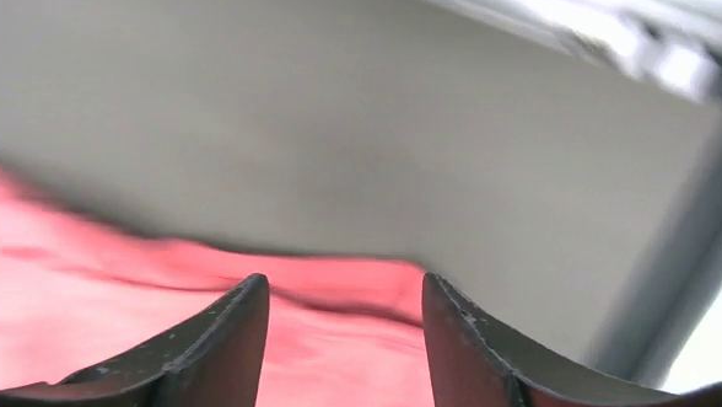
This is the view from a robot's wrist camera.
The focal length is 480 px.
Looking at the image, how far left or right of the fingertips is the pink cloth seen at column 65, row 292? 16.8 cm left
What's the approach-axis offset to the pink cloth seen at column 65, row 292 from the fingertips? 6.7 cm
